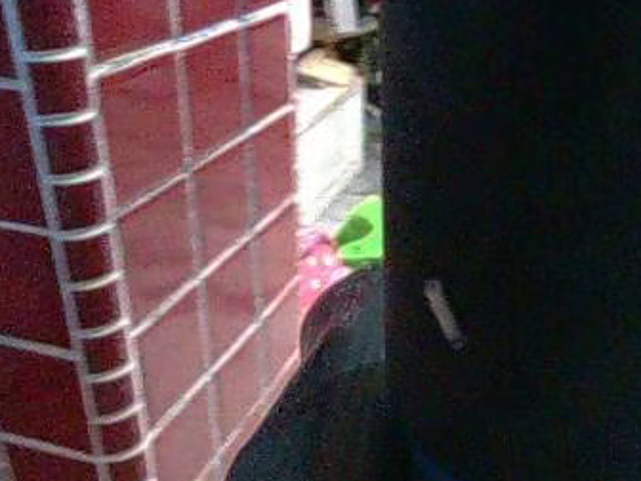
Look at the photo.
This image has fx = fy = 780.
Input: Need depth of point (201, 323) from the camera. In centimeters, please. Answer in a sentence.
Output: Measured from the camera, point (201, 323) is 32.2 centimeters away.
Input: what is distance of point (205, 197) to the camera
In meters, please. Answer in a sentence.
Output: From the viewpoint of this photo, point (205, 197) is 0.309 meters away.
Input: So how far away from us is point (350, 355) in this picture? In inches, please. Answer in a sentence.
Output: Measured from the camera, point (350, 355) is 2.7 inches away.
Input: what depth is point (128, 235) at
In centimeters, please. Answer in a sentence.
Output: The range from the camera to point (128, 235) is 26.4 centimeters.
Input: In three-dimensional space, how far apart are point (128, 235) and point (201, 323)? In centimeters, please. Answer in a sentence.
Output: A string stretched from point (128, 235) to point (201, 323) would measure 6.9 centimeters.
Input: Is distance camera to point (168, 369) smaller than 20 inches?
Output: yes
